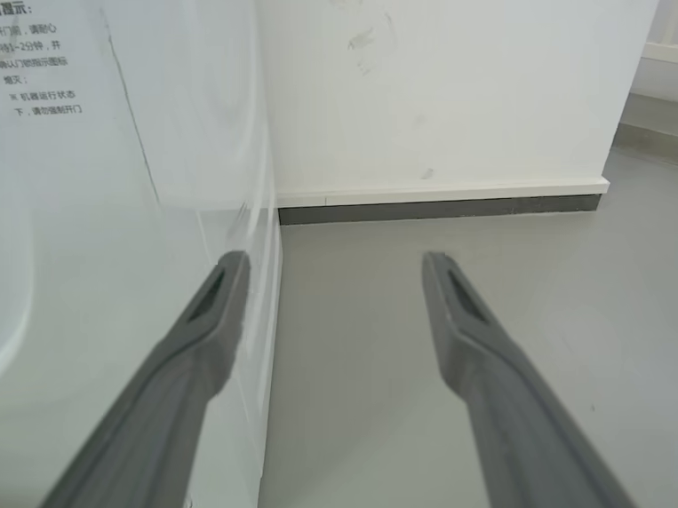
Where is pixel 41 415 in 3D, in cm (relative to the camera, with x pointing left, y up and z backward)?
(23.0, -12.5, -33.1)

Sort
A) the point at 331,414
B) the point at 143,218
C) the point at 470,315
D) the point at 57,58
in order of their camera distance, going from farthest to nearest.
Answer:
1. the point at 331,414
2. the point at 143,218
3. the point at 57,58
4. the point at 470,315

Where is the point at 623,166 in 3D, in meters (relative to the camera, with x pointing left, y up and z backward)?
(-0.719, 0.222, -1.109)

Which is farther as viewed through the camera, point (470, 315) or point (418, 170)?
point (418, 170)

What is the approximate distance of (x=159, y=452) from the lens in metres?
0.064

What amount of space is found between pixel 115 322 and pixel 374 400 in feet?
1.372

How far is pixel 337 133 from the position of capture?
0.823m

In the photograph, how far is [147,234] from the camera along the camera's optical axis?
23.2 cm

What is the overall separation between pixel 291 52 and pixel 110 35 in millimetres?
612

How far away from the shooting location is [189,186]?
0.883 ft

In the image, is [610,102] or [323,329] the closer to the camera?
[323,329]

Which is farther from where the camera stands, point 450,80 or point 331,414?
point 450,80

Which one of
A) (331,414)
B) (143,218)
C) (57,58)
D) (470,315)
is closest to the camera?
(470,315)

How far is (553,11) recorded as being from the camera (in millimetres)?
700

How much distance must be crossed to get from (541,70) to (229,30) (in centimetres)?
57.7

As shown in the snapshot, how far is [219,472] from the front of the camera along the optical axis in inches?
15.82

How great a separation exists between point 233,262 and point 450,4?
740mm

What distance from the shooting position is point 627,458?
53.7 centimetres

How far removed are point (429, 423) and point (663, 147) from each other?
1.059m

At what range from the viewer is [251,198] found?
1.680 feet

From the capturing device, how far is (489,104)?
0.793m

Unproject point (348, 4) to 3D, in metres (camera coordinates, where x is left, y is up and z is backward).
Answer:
(-0.015, 0.401, -0.689)

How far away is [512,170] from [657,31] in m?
0.772
